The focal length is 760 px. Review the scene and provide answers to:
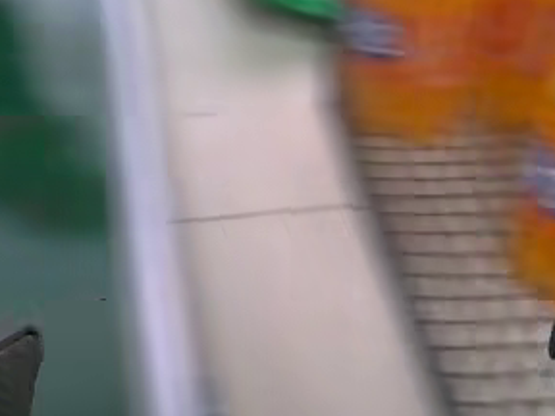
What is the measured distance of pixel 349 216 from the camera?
330 mm

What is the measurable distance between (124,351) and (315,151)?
0.206 m

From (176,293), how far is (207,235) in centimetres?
12.8

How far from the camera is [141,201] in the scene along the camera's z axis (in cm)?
21.8

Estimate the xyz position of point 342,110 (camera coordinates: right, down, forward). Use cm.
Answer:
(3.1, -4.7, 38.3)

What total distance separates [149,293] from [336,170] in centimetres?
18.0

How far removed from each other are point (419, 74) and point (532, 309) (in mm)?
116

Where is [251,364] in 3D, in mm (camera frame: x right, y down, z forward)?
(-9, 55, 261)

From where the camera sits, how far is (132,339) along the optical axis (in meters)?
0.178

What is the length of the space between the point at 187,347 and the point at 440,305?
0.145 m

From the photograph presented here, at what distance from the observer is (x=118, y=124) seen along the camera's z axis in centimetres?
25.5

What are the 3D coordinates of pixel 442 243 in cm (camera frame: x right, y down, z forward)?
(6.8, 1.5, 32.0)

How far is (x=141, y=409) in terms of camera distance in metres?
0.162

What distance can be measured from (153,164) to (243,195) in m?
0.107

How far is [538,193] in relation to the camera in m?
0.260

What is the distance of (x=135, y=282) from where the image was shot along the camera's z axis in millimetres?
192

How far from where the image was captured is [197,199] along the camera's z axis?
331mm

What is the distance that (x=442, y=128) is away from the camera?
37.1 cm
